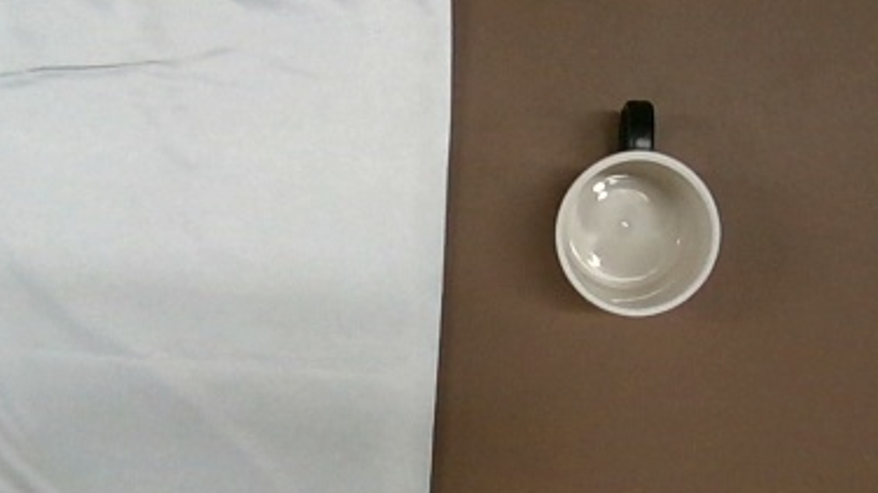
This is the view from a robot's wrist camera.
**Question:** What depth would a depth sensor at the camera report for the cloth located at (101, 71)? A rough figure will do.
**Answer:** 604 mm

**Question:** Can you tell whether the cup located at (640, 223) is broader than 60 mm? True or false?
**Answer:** true

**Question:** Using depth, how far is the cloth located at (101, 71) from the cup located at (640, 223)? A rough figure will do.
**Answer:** 374 mm

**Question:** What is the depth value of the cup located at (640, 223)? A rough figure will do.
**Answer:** 587 mm

